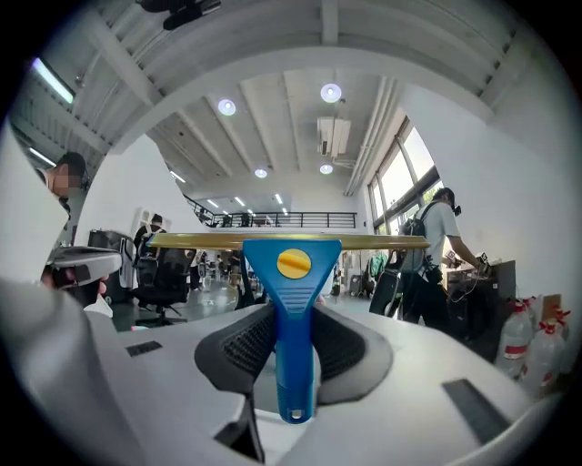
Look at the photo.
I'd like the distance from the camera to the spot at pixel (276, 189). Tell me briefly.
Somewhere near 6.89 m.
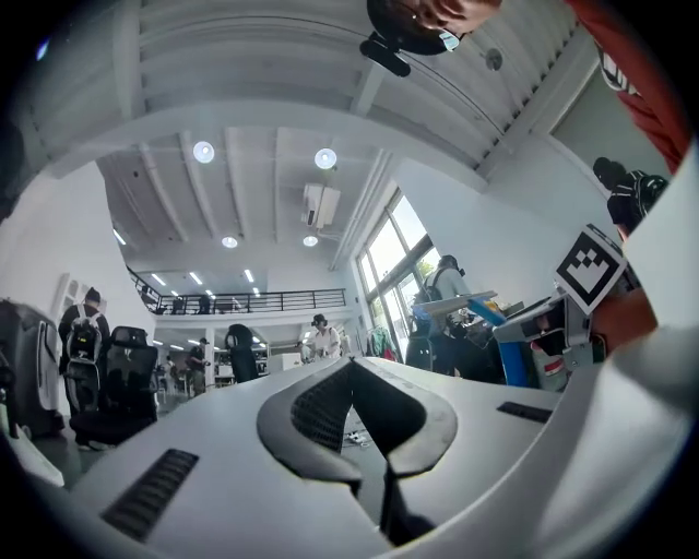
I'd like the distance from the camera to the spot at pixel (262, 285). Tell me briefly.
Somewhere near 6.42 m.
